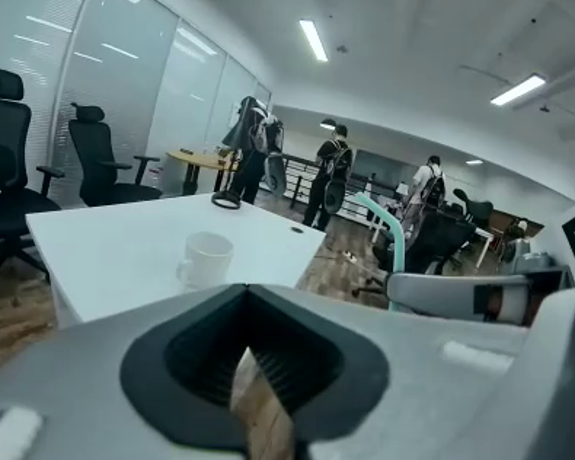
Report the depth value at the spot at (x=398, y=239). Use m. 0.19
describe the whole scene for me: it's an open office with a wood-look floor, frosted glass panels on the left and bright strip lights on the ceiling. a white table with a see-through mug on it sits just past the gripper, with black office chairs off to the left. a few people wearing backpack-like gear are standing further back, near a railing and some desks.
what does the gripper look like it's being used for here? it looks like it's being moved toward a clear mug on a white table, maybe to pick it up.
